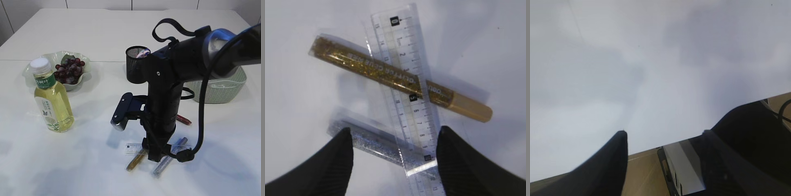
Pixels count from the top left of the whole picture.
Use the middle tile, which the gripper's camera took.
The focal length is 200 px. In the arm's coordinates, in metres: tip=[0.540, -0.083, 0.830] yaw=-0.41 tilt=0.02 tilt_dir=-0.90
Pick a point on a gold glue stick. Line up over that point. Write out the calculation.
Gold glue stick: at (387, 78)
Where the gripper would land: (392, 104)
Error right in the image ≈ -0.004 m
Error up in the image ≈ 0.025 m
Image right, in the arm's axes = (cos(yaw), sin(yaw)) = (cos(-0.41), sin(-0.41)) = (0.917, -0.399)
Image up, in the arm's axes = (-sin(yaw), cos(yaw)) = (0.399, 0.917)
Move = error right × image right + error up × image up = -0.004 × (0.917, -0.399) + 0.025 × (0.399, 0.917) = (0.006, 0.025) m
New position = tip + move = (0.540, -0.083) + (0.006, 0.025) = (0.546, -0.058) m
Length of the move = √(0.006² + 0.025²) = 0.026 m
Lined up before moving (within 0.02 m)? 0.026 ≥ 0.02, so no
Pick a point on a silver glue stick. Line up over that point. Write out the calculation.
Silver glue stick: at (375, 143)
Where the gripper would land: (392, 104)
Error right in the image ≈ -0.014 m
Error up in the image ≈ -0.028 m
Image right, in the arm's axes = (cos(yaw), sin(yaw)) = (cos(-0.41), sin(-0.41)) = (0.917, -0.399)
Image up, in the arm's axes = (-sin(yaw), cos(yaw)) = (0.399, 0.917)
Move = error right × image right + error up × image up = -0.014 × (0.917, -0.399) + (-0.028) × (0.399, 0.917) = (-0.024, -0.020) m
New position = tip + move = (0.540, -0.083) + (-0.024, -0.020) = (0.516, -0.103) m
Length of the move = √((-0.024)² + (-0.020)²) = 0.031 m
Lined up before moving (within 0.02 m)? 0.031 ≥ 0.02, so no
